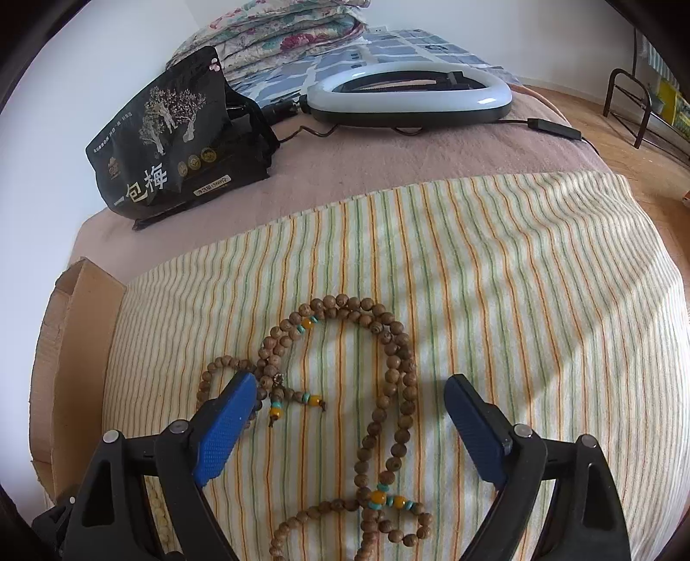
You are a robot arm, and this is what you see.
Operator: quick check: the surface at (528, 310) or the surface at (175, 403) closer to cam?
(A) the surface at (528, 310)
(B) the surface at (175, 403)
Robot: A
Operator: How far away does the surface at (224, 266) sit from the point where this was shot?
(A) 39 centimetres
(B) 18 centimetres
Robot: B
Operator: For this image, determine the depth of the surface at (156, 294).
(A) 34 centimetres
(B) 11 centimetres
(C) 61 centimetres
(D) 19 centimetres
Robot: D
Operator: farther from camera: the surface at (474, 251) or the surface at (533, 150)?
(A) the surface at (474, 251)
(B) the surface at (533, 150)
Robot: B
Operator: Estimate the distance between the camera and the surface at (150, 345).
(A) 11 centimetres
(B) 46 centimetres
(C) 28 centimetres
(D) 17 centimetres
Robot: D
